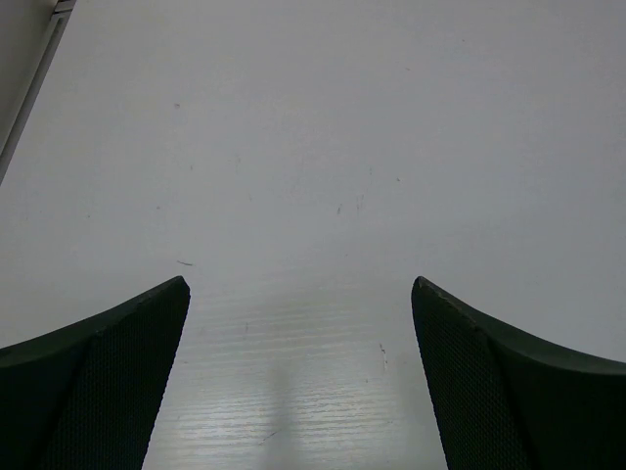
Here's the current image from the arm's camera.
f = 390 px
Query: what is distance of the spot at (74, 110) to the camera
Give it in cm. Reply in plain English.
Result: The depth of the spot at (74, 110) is 35.9 cm.
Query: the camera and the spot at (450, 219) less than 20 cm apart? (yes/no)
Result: No.
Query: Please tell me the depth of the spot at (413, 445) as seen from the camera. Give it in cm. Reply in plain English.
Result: The spot at (413, 445) appears at a camera distance of 19.4 cm.
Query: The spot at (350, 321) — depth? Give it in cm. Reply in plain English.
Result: In this image, the depth of the spot at (350, 321) is roughly 22.9 cm.
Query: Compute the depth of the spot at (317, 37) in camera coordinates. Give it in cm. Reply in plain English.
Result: Relative to the camera, the spot at (317, 37) sits at a depth of 36.9 cm.
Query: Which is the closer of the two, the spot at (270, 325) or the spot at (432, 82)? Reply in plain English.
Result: In the comparison between the spot at (270, 325) and the spot at (432, 82), the closer to the camera is the spot at (270, 325).
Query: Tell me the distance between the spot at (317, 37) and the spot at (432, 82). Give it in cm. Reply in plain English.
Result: The actual distance between the spot at (317, 37) and the spot at (432, 82) is close to 12.5 cm.
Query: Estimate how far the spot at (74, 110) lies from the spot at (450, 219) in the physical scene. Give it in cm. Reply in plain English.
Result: Taking depth into account, the spot at (450, 219) and the spot at (74, 110) are 35.0 cm apart.
